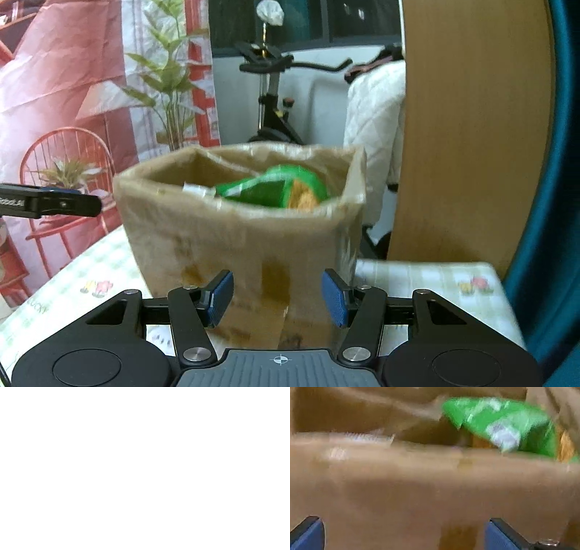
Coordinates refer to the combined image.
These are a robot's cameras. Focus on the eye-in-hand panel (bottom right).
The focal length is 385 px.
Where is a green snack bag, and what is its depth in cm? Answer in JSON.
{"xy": [503, 427], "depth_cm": 29.9}
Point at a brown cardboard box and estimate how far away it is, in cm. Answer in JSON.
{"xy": [436, 508], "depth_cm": 21.6}
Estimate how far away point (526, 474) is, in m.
0.219
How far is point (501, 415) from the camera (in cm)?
31.1
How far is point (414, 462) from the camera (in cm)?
20.0
